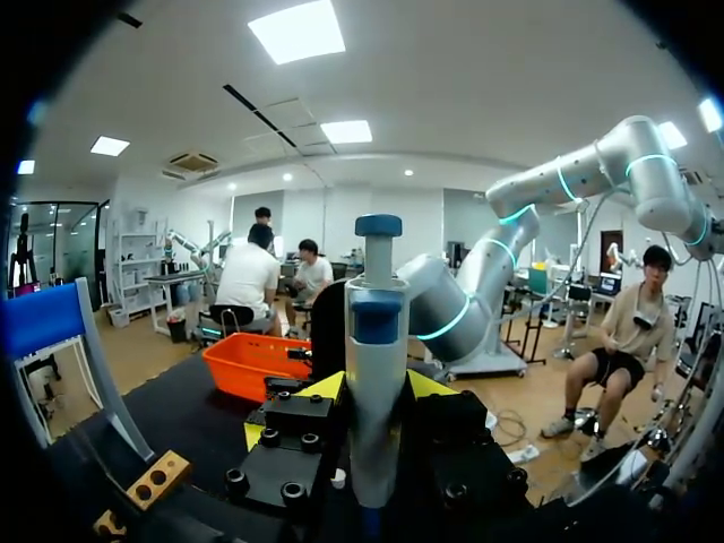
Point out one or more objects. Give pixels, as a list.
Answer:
- pipette [377, 375]
- wooden rack [158, 479]

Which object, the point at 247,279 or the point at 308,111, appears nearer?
the point at 247,279

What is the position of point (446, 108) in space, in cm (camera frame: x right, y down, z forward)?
(78.6, -189.1, 200.2)

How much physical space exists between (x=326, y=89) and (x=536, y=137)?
2582 mm

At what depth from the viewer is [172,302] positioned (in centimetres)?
350.2

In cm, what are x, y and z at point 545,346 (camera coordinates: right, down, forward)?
(217.9, 80.7, 239.2)

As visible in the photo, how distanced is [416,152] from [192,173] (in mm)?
4143

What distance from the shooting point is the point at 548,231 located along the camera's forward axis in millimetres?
4743

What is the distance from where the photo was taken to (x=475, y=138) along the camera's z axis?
263.0 cm

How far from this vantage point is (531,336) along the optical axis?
2703mm

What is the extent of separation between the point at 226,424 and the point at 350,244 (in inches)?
199.10

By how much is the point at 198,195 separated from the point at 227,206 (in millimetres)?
1152

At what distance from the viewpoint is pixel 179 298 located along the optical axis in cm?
360.1

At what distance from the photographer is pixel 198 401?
34.5 centimetres

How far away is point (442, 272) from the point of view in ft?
1.061

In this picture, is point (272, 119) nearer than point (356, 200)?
Yes

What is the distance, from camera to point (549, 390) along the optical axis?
4.852 ft

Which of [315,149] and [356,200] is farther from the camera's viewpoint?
[356,200]
